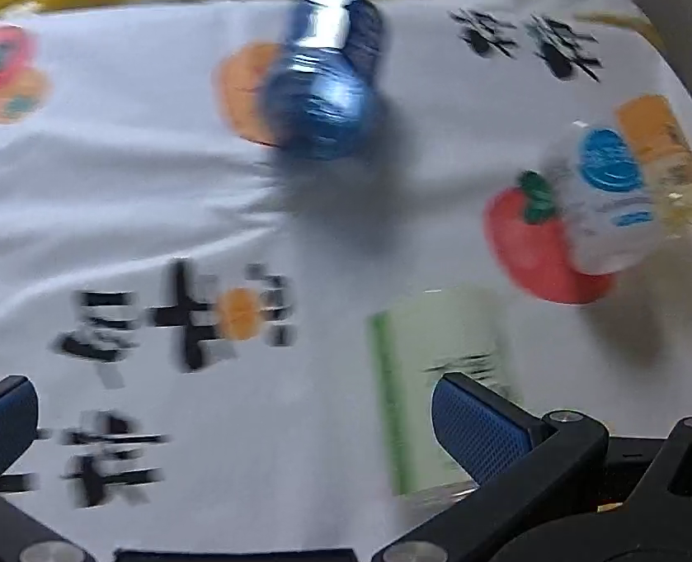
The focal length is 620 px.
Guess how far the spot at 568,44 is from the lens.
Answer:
Maybe 44.4 cm.
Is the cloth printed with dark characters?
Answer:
Yes, it is.
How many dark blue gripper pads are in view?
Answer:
There are two dark blue gripper pads in view.
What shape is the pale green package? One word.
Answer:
Rectangular
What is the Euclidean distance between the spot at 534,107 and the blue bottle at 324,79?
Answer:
Roughly 17.6 cm in a straight line.
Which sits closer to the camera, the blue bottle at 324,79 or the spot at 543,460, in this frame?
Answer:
It's the spot at 543,460.
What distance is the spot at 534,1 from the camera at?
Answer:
The spot at 534,1 sits about 65.5 cm away.
